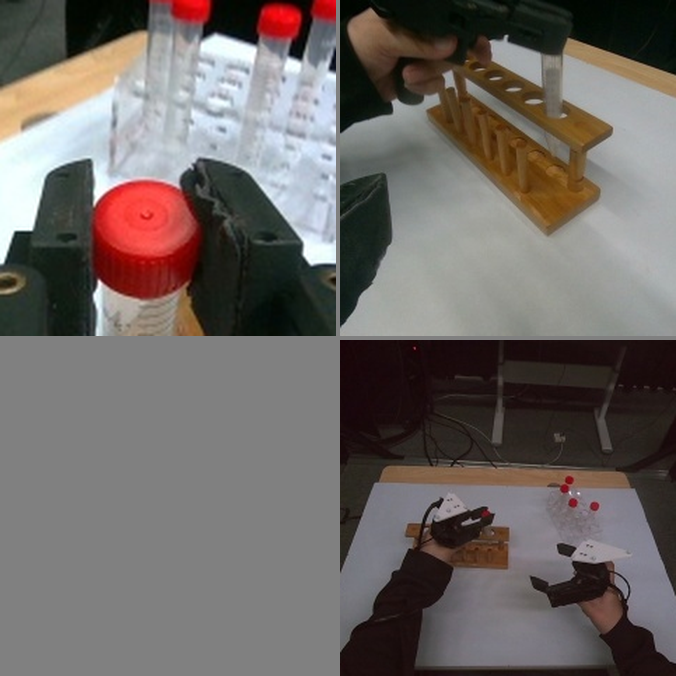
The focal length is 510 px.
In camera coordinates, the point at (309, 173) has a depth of 31 centimetres.
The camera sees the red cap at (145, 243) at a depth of 8 centimetres.
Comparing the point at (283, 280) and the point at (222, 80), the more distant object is the point at (222, 80).
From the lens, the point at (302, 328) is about 7 centimetres away.
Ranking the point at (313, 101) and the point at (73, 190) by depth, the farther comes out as the point at (313, 101).
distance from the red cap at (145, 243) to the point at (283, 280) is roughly 2 centimetres
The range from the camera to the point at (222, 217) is 8 centimetres.
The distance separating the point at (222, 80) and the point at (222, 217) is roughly 27 centimetres.
